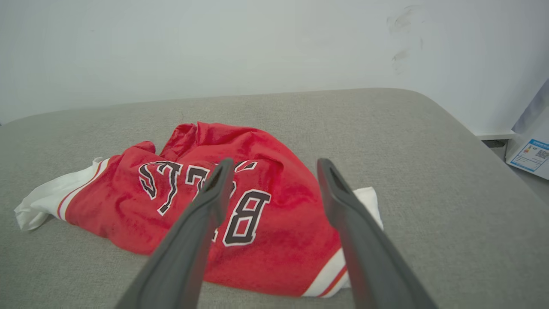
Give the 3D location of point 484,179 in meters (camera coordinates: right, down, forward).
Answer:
(0.277, 0.037, 0.262)

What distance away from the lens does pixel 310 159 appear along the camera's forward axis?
0.971 feet

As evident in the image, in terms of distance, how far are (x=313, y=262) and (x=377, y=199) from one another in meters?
0.112

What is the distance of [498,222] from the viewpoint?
218mm

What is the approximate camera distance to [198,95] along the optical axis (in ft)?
2.190

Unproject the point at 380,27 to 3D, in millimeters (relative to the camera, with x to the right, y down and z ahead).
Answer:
(281, -325, 537)

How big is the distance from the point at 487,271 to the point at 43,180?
56.5cm

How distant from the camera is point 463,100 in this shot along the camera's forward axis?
0.665 meters

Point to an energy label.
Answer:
(532, 156)

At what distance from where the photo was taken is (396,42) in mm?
559

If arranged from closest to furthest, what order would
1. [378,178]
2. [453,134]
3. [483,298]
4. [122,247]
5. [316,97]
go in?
[483,298] < [122,247] < [378,178] < [453,134] < [316,97]

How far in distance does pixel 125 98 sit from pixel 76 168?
45.5 centimetres

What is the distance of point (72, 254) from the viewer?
0.218 m

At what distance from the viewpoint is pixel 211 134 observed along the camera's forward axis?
29.6 cm

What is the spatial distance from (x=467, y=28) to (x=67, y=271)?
0.925 m

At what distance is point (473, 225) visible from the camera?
21.7 cm

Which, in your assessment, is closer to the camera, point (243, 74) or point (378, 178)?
point (378, 178)

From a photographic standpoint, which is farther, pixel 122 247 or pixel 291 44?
pixel 291 44
